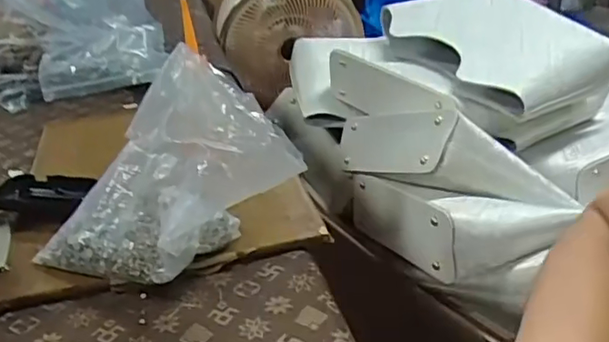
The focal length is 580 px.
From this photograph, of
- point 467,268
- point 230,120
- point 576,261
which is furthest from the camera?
point 467,268

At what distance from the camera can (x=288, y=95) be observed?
3.564 feet

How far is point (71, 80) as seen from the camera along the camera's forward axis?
0.862 meters

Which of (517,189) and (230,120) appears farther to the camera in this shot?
(517,189)

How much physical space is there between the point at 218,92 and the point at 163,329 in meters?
0.204

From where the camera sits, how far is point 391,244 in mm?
815

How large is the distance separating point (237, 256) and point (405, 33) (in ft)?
1.735

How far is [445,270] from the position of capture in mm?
675

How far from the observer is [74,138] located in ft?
2.624

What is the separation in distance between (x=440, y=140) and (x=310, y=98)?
0.352m

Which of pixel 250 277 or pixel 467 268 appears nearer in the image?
pixel 250 277

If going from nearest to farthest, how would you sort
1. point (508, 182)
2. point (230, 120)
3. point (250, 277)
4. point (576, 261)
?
point (576, 261)
point (230, 120)
point (250, 277)
point (508, 182)

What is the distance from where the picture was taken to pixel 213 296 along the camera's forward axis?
50.3 cm

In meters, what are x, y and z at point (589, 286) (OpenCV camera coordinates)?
(0.181, 0.073, 0.366)

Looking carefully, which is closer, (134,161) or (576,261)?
(576,261)

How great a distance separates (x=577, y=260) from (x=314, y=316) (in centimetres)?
20.4

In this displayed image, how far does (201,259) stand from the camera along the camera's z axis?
53.0 cm

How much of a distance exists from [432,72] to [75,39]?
565 millimetres

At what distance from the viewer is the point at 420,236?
0.718 meters

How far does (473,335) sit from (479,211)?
148 millimetres

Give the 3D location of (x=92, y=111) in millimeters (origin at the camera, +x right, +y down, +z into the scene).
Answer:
(-338, -95, 917)

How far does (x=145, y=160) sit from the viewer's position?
504 millimetres

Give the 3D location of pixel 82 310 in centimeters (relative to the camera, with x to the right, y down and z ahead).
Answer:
(-19.1, 12.0, 49.7)
